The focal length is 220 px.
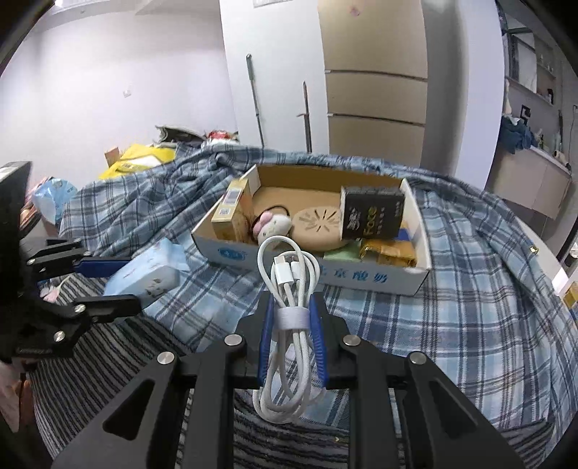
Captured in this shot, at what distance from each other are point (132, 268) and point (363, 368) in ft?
0.530

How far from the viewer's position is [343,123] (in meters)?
1.023

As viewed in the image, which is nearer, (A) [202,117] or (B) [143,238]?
(B) [143,238]

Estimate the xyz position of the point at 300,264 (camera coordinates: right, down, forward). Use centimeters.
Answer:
(0.7, 1.4, 13.4)

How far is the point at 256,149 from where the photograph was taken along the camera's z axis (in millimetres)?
428

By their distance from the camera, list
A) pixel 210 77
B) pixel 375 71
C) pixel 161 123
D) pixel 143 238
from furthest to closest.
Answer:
1. pixel 210 77
2. pixel 161 123
3. pixel 375 71
4. pixel 143 238

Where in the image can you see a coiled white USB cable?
(289, 285)

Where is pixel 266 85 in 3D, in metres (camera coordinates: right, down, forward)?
(-0.170, -1.224, 1.429)

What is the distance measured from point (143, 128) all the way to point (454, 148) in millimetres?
2980

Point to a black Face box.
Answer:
(372, 213)

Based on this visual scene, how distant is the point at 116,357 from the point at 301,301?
0.158 metres

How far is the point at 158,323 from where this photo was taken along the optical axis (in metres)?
0.162

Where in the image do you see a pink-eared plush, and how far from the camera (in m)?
[273,226], 0.240 m

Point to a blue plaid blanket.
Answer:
(470, 307)

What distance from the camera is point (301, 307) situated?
11.0 centimetres

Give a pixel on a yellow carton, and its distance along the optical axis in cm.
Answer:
(231, 213), 21.5 cm

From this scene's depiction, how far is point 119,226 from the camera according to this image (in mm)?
290

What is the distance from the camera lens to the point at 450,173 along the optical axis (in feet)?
3.484

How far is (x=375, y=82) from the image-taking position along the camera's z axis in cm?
81.0

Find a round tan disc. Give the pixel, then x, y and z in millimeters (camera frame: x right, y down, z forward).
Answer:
(318, 231), at (33, -10, 238)

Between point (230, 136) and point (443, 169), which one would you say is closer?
point (443, 169)

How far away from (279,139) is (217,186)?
1.547 meters

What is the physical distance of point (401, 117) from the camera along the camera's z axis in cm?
87.6
